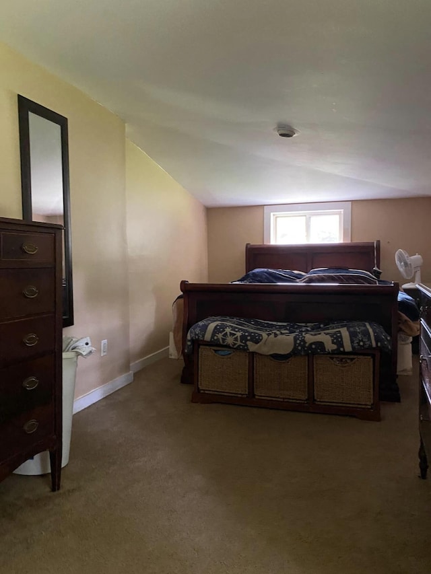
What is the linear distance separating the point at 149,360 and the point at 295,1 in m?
2.97

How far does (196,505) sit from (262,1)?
2028 mm

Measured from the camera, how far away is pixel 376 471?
182cm

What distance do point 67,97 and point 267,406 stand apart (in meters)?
2.32

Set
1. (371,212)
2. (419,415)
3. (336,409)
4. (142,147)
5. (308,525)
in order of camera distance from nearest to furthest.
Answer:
(308,525)
(419,415)
(336,409)
(142,147)
(371,212)

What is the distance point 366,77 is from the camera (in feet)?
6.82

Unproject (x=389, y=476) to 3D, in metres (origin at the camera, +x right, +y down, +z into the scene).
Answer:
(0.76, 0.83, 1.77)

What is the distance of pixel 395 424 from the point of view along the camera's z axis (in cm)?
233

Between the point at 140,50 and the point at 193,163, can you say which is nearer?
the point at 140,50

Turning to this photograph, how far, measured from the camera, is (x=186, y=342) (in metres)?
2.80

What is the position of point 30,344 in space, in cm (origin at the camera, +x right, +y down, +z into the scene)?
(-72, 23, 158)

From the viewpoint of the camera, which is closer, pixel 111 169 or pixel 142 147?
pixel 111 169

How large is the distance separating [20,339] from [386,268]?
13.7ft

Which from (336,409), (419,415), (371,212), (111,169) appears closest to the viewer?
(419,415)

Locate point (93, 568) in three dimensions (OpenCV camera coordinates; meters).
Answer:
(-0.38, 0.88, 1.26)

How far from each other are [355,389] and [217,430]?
87 centimetres

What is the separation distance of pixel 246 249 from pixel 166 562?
4059 millimetres

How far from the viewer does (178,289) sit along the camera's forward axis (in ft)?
14.6

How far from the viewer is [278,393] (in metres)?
2.58

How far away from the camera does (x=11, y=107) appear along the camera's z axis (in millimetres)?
2107

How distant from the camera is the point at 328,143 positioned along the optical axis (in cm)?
308

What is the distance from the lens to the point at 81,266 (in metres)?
2.67
